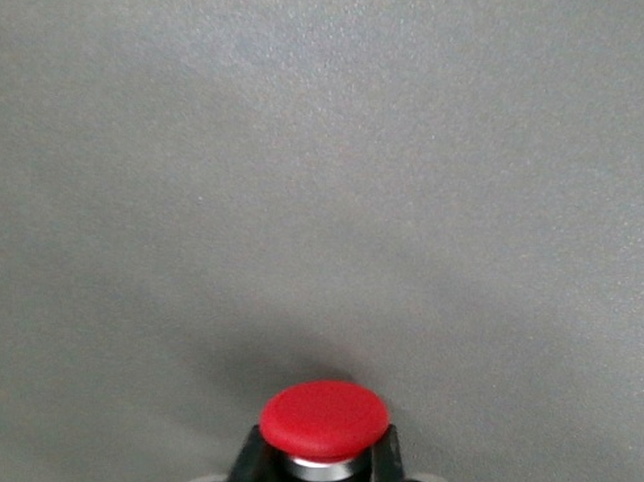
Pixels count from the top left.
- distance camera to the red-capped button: 6 in
